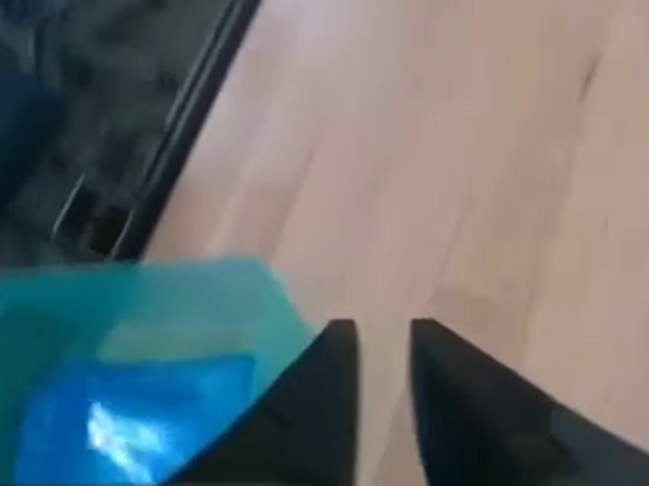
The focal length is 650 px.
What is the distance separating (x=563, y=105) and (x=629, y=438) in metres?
0.158

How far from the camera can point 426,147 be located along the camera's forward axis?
339 mm

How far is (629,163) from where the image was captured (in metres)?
0.288

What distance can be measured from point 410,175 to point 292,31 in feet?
0.492

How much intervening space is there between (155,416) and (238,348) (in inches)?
1.98

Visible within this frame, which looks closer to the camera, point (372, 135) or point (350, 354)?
point (350, 354)

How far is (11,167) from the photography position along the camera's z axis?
1.089 m

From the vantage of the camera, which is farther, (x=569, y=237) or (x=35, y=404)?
(x=35, y=404)

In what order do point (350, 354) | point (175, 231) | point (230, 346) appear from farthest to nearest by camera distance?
1. point (175, 231)
2. point (230, 346)
3. point (350, 354)

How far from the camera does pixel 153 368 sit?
332mm

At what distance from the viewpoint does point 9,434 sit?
33.9cm

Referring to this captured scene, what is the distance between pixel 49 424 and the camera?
32.8cm

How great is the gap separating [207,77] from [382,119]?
13.9 cm

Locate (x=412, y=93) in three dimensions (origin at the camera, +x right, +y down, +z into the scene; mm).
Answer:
(49, -82, 358)

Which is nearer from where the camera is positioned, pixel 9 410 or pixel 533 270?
pixel 533 270

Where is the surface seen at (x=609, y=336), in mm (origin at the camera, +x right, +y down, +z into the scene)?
(115, 38, 261)

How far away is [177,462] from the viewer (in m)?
0.290

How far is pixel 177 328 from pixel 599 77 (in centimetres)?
24.7

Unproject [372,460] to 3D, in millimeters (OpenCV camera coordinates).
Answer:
(21, 94, 279)

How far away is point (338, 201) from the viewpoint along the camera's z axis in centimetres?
34.7

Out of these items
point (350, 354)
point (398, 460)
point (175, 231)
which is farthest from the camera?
point (175, 231)

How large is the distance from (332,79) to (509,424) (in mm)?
340

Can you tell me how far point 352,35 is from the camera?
39.8 centimetres
